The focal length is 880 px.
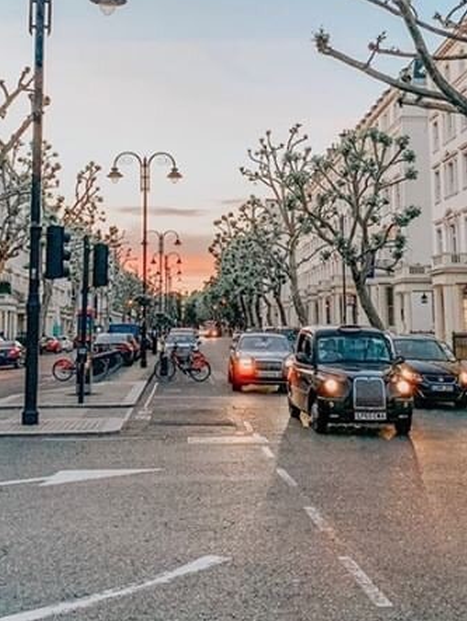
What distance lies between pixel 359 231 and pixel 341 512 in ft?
228

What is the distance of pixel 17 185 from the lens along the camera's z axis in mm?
56166

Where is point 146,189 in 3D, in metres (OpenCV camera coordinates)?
(-3.99, -5.54, 40.31)

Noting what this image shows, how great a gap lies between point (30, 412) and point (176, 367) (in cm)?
1768

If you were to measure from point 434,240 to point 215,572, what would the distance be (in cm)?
5061

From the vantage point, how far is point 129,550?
7384mm

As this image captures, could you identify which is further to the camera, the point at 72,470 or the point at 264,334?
the point at 264,334

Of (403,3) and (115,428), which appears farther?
(403,3)

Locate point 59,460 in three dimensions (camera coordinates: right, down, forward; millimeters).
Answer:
(-2396, 2046, 12627)

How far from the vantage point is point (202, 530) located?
8.09 m

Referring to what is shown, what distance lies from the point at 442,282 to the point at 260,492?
40.5 meters

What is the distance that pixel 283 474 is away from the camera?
11.2m

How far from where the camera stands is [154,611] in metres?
5.79

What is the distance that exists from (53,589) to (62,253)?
38.3 feet

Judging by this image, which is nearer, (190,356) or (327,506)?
(327,506)

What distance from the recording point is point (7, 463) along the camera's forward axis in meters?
12.4

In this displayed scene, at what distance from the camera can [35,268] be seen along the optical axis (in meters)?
16.1

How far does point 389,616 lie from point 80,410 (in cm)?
1464

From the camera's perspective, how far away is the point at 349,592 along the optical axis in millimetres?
6132

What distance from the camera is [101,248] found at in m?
22.1

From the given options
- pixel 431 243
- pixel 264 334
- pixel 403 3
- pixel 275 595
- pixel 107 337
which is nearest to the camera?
pixel 275 595

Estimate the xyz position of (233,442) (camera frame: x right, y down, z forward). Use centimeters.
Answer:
(1, 208, 1448)

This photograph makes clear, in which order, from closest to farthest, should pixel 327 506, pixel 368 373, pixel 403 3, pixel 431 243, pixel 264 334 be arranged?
pixel 327 506, pixel 368 373, pixel 403 3, pixel 264 334, pixel 431 243
